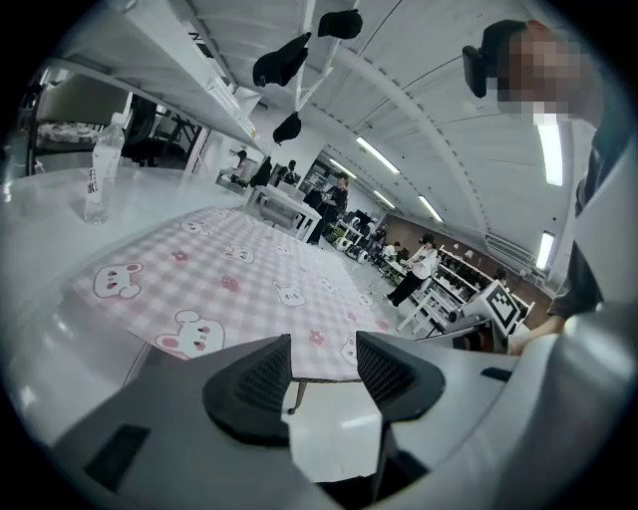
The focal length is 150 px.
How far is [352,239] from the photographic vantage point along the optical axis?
4.648 metres

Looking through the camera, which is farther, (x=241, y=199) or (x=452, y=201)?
(x=452, y=201)

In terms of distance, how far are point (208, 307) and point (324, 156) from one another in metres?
5.095

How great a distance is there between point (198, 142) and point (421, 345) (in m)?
1.650

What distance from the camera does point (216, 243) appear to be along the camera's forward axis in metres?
0.351

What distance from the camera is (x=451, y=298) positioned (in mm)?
3046

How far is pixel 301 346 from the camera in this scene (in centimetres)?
24.1

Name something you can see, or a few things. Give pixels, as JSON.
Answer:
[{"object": "clear bottle", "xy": [96, 184]}, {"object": "thin table leg", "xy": [299, 396]}]

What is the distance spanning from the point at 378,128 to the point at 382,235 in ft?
10.053

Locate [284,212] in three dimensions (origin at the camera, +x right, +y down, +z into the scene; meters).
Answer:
(-0.530, -0.669, 2.139)

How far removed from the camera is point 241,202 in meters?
1.014

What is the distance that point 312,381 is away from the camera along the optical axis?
19.0 centimetres

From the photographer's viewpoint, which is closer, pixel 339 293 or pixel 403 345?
pixel 403 345

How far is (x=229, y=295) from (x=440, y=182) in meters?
4.012

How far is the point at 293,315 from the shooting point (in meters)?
0.301

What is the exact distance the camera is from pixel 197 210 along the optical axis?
0.437 m

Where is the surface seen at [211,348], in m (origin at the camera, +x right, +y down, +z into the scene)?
(-0.140, 0.117, 0.152)

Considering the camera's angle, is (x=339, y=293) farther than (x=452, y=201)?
No
